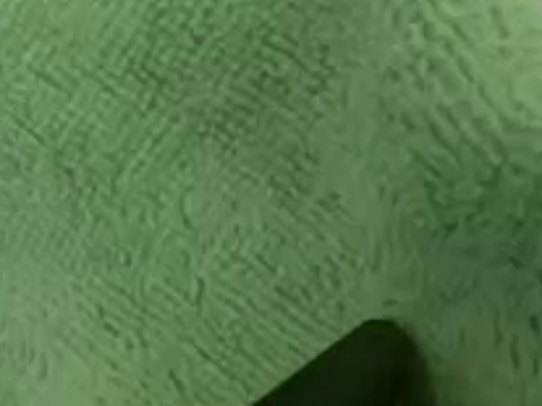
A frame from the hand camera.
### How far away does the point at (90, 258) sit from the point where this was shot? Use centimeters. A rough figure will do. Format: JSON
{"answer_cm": 15}

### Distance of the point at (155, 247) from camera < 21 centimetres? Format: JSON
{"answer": true}

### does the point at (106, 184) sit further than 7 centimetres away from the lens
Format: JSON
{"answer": true}

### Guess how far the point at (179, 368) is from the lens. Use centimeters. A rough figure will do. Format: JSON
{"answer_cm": 14}

